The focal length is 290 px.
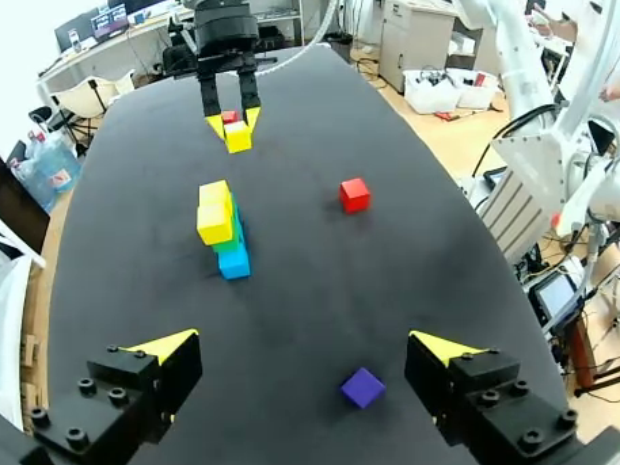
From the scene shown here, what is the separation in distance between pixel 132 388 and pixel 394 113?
0.585m

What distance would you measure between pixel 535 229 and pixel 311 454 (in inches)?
25.92

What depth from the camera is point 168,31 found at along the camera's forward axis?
10.33 inches

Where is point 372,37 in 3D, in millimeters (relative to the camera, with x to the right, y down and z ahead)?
(615, -1879, 2239)

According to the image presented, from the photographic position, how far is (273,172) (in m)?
0.432

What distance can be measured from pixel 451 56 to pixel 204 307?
2506 millimetres

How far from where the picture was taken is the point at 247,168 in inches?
17.28

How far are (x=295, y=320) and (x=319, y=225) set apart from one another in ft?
0.429

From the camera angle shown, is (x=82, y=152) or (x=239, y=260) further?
(x=82, y=152)

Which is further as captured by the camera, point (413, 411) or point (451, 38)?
point (451, 38)

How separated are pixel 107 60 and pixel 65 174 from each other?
1701 mm

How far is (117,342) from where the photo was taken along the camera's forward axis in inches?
11.13

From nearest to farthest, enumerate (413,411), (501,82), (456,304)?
(413,411), (456,304), (501,82)

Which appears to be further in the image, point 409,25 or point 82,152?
point 82,152

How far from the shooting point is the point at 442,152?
1611 mm

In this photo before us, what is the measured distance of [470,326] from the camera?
290 millimetres

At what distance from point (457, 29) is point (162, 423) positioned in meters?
2.796

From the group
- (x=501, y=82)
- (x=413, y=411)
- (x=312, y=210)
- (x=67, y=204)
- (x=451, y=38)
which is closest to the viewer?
(x=413, y=411)

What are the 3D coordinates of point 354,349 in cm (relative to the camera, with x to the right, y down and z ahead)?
(4.8, 12.5, 28.6)

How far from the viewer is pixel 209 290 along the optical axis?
1.071 ft

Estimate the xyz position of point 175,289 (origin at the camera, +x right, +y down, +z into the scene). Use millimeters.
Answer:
(-168, 72, 326)

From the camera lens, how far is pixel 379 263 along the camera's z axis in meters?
0.342

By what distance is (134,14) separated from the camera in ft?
5.237
